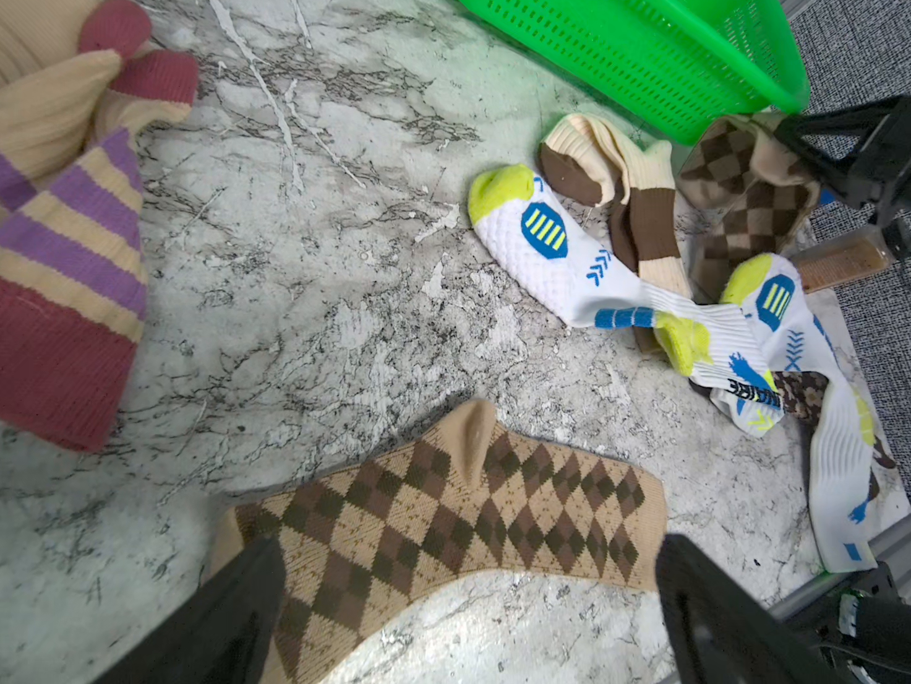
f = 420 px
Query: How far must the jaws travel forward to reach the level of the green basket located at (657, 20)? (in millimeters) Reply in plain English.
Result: The fingertips would draw level with the green basket located at (657, 20) after a forward move of 318 millimeters.
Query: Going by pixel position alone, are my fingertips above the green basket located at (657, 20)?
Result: No.
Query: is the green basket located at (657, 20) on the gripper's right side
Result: yes
